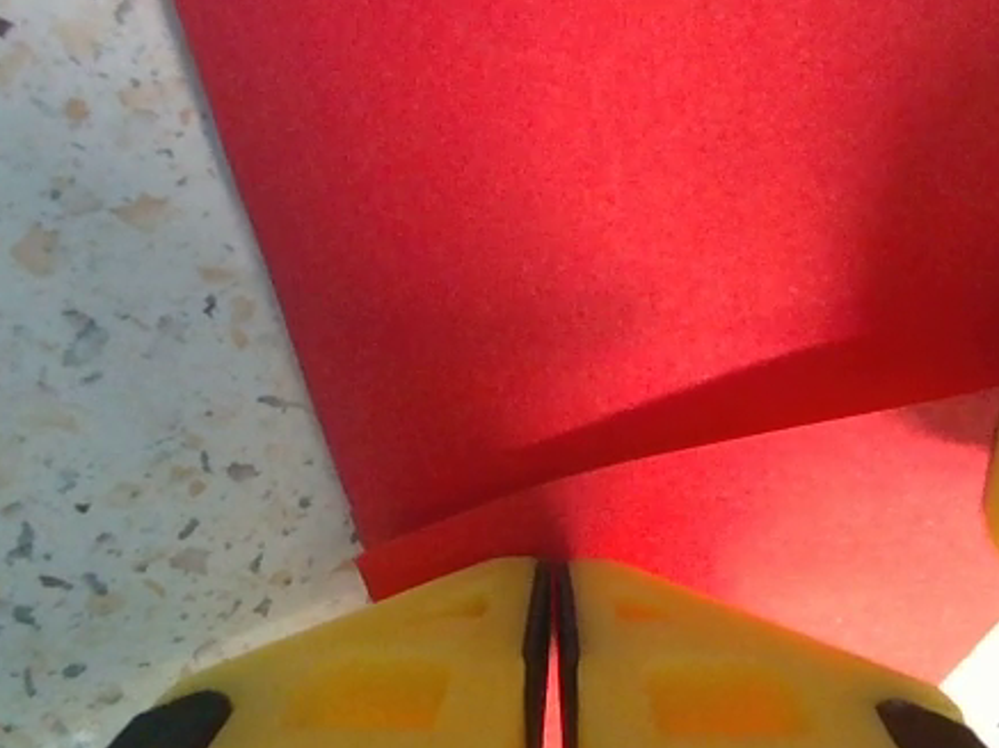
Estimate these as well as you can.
[request] Which gripper-frame move puts the fingers right at the sheet located at <725, 69>?
[reply] Right by 0.6 inches, up by 2.0 inches and forward by 0.7 inches
